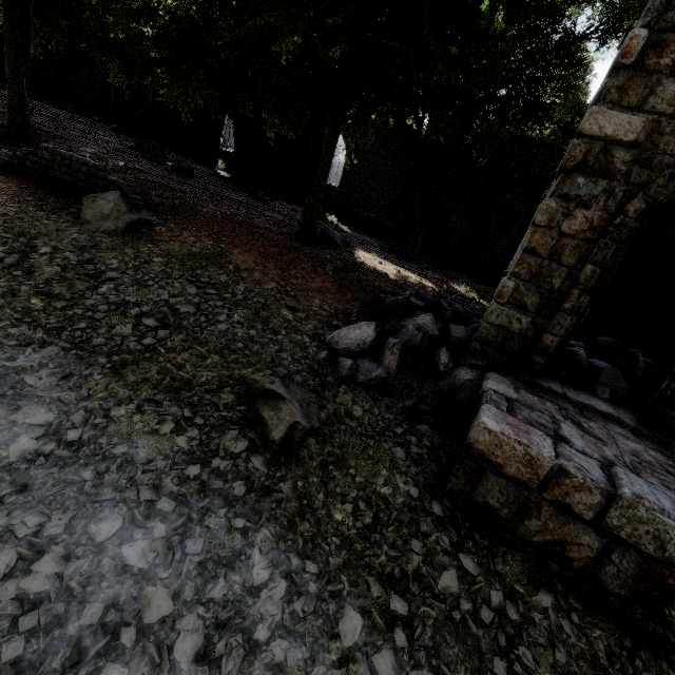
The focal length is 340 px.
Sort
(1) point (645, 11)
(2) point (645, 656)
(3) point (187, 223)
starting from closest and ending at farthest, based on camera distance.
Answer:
(2) point (645, 656)
(1) point (645, 11)
(3) point (187, 223)

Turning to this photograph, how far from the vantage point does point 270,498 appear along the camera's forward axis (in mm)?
3807

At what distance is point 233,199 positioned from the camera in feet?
41.0

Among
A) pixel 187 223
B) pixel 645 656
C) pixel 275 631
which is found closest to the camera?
pixel 275 631

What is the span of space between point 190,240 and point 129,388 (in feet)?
15.3

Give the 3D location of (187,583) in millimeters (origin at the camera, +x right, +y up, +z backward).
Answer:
(-1329, -2178, -2984)

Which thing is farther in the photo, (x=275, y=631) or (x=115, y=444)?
(x=115, y=444)

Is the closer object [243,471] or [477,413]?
[243,471]

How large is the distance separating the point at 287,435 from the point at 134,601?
204 centimetres

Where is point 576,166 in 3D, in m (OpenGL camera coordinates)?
(3.42, 2.45, -4.83)

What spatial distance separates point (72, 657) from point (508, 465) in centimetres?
429

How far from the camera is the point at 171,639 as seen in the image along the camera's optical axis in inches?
106

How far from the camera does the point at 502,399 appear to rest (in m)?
4.78

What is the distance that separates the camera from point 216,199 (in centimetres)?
1095

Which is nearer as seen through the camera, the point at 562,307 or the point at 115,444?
the point at 115,444

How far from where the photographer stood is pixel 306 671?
9.07ft

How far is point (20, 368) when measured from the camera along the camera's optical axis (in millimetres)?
4250

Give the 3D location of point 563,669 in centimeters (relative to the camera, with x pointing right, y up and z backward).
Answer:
(219, -321, -327)

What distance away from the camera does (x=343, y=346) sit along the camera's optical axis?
6.11 metres

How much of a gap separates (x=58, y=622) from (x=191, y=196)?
10502mm

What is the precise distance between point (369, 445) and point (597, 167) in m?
5.07

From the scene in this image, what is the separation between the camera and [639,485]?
11.9 feet

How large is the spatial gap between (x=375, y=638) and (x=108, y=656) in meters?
2.16
